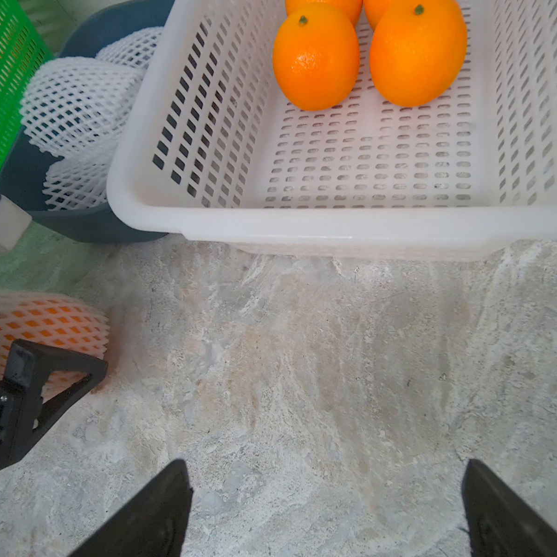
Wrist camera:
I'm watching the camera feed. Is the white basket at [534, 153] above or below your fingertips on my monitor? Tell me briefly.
In the image, the white basket at [534, 153] is above the fingertips.
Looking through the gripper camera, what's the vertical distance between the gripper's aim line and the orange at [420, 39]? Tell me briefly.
Go 5.6 in up.
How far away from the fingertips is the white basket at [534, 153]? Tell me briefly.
It's 8.0 in.
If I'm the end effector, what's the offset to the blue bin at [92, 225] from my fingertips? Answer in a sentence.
Shift 7.8 in to the left, 0.7 in up and 7.8 in forward.
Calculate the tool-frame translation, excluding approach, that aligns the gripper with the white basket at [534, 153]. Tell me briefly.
Move 5.0 in to the right and 2.9 in up.
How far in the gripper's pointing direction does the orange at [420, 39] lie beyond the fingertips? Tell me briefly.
Looks like 8.8 in.
